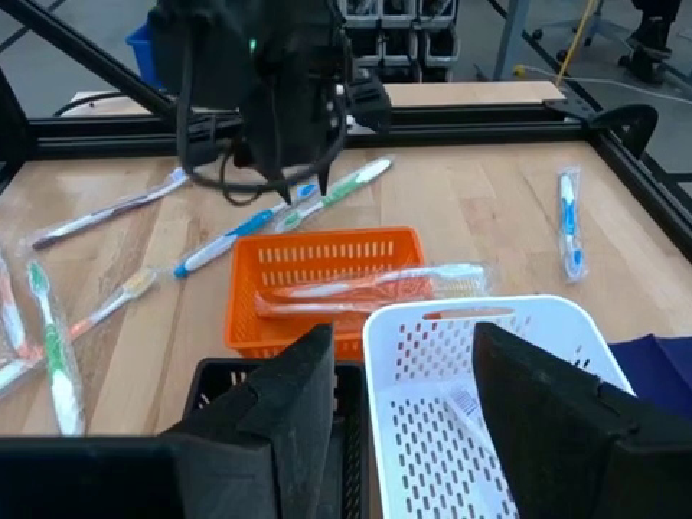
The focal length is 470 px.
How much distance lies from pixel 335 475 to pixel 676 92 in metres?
3.126

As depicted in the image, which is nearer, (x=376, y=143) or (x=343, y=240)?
(x=343, y=240)

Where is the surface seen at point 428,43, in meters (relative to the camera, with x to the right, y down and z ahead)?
(0.369, -0.958, 2.052)

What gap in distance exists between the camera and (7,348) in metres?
0.367

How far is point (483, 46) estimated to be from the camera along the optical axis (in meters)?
2.948

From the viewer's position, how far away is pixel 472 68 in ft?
8.848

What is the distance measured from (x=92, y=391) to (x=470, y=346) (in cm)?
28.3

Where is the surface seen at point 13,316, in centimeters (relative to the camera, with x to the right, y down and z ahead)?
(-27.3, 4.7, 38.5)

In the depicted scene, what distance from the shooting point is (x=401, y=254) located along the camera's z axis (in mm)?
404

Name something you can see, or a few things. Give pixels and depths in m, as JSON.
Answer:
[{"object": "orange bin", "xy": [323, 267], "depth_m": 0.409}, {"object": "white bin", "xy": [436, 389], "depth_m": 0.348}]

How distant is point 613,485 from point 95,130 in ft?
2.229

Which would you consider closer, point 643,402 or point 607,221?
point 643,402

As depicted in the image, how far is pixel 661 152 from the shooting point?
7.021 ft

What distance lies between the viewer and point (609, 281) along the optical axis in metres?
0.430

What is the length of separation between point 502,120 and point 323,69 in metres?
0.381

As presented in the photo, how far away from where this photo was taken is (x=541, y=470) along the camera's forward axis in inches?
2.87

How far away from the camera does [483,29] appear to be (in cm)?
316.0

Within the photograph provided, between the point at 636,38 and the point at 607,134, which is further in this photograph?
the point at 636,38
